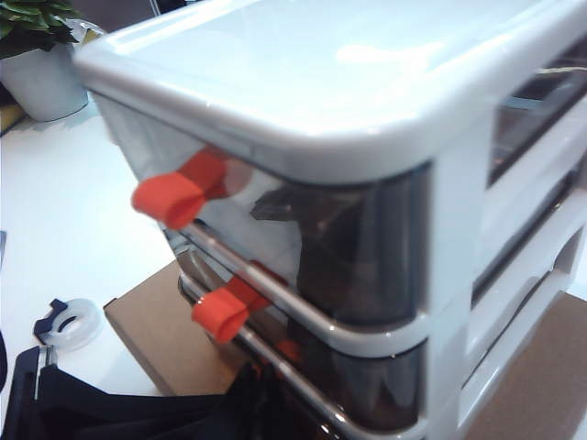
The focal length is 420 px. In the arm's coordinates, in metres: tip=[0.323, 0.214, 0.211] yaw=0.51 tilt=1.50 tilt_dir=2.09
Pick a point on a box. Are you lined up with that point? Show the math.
Box: pixel (156, 339)
Where the gripper would land if it went straight down: below the picture
Error right in the picture ≈ -0.087 m
Error up in the picture ≈ 0.096 m
Picture right, in the arm's axes = (cos(yaw), sin(yaw)) = (cos(0.51), sin(0.51)) = (0.873, 0.488)
Picture up, in the arm's axes = (-sin(yaw), cos(yaw)) = (-0.488, 0.873)
Move = error right × picture right + error up × picture up = -0.087 × (0.873, 0.488) + 0.096 × (-0.488, 0.873) = (-0.123, 0.041) m
Goal = tip + move = (0.323, 0.214) + (-0.123, 0.041) = (0.200, 0.255) m
Distance to move = √((-0.123)² + 0.041²) = 0.130 m
Lined up (within 0.02 m)? 0.130 ≥ 0.02, so no
